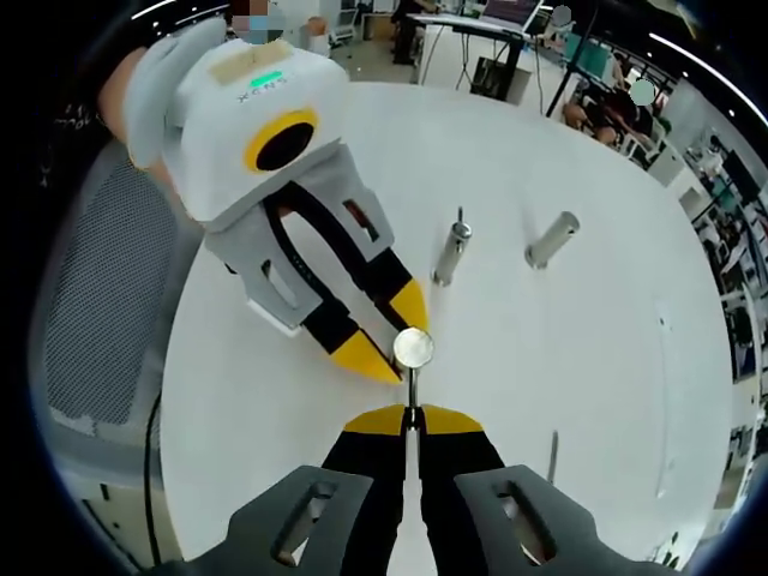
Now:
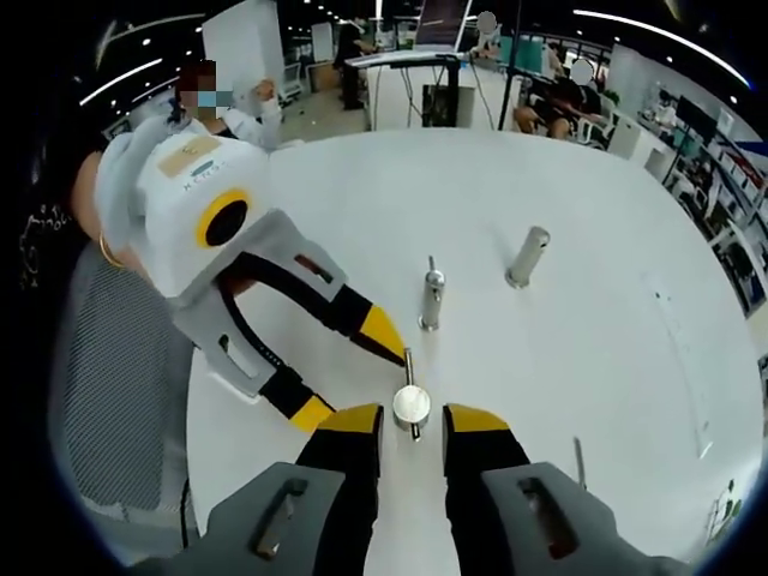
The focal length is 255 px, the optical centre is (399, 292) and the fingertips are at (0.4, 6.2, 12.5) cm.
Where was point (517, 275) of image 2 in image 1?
[537, 255]
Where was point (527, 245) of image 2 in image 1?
[555, 227]
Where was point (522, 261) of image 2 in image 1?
[546, 241]
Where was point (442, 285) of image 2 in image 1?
[467, 237]
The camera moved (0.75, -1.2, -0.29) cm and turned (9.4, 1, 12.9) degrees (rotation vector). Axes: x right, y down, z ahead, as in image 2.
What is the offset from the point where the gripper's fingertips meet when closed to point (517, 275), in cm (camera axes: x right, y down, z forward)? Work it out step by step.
Match in image 1: (537, 255)
Lens distortion: too large to triangulate
Estimated depth ~ 22.4 cm
Right of the camera ~ 11.2 cm
Down from the camera ~ -1.7 cm
Offset = (right, down, depth) - fingertips = (11.2, -1.7, 22.4) - (0.4, 6.2, 12.5) = (10.8, -7.9, 9.9) cm
Between the fingers? no
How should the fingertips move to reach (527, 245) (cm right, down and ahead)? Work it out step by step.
Match in image 1: (555, 227)
Lens distortion: too large to triangulate
Estimated depth ~ 19.7 cm
Right of the camera ~ 11.0 cm
Down from the camera ~ -4.1 cm
Offset = (right, down, depth) - fingertips = (11.0, -4.1, 19.7) - (0.4, 6.2, 12.5) = (10.6, -10.3, 7.2) cm
Between the fingers? no
